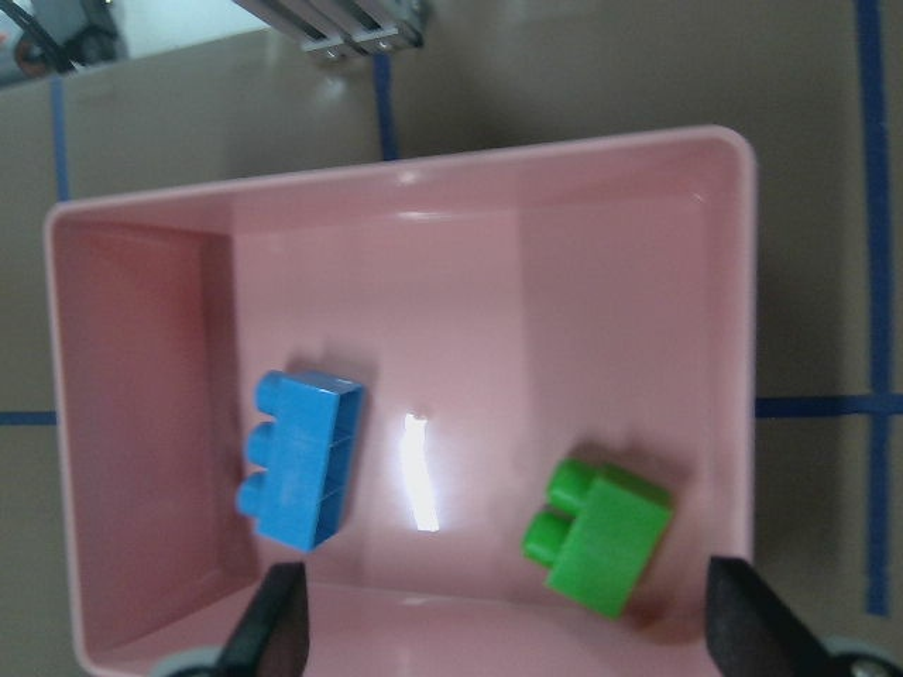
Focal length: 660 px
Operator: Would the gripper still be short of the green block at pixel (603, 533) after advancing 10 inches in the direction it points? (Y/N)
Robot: N
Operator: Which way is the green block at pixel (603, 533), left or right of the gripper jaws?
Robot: Right, I think.
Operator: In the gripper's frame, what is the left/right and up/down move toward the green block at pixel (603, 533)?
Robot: You'd move 2.4 inches right and 2.2 inches down.
